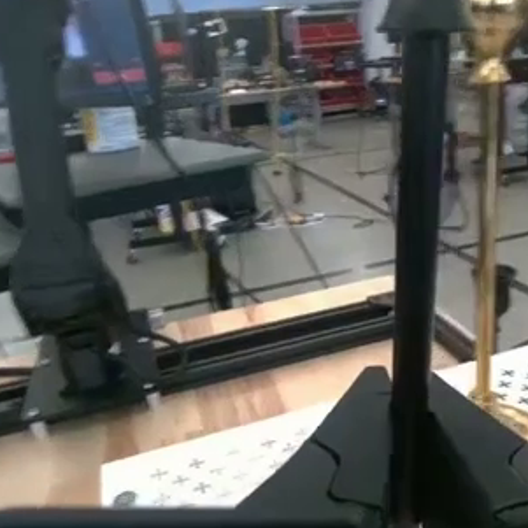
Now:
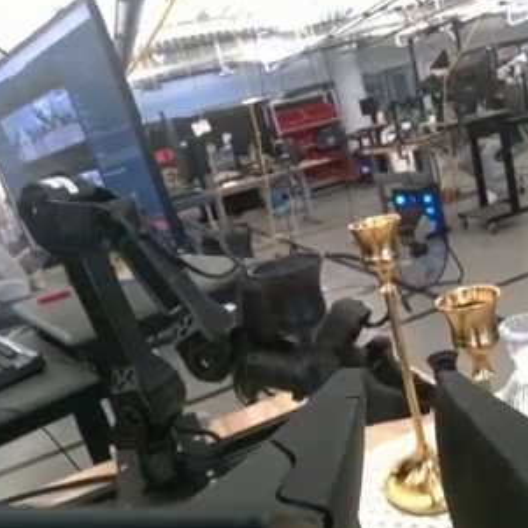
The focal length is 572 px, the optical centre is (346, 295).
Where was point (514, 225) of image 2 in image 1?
[527, 180]
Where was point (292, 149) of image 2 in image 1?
[308, 66]
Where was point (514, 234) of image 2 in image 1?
[526, 189]
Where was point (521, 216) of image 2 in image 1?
out of view
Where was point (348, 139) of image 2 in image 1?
[368, 66]
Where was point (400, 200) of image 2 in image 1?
hidden
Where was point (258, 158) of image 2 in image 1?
[272, 70]
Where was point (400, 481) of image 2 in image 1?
hidden
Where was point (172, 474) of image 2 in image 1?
[102, 379]
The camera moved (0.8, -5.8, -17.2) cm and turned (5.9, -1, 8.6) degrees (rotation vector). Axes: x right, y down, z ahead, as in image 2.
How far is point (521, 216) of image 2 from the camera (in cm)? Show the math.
Same point in image 1: out of view, so can't triangulate
Depth ≈ 496.9 cm
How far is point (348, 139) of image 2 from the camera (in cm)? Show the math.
Same point in image 1: (368, 66)
Lens distortion: small
Corrected for the turn = (368, 66) rotated by (-5.9, 1, -8.6) degrees = (348, 130)
Disparity in y = 130 - 139 = -9 px, too small to triangulate
Depth ≈ 531.7 cm
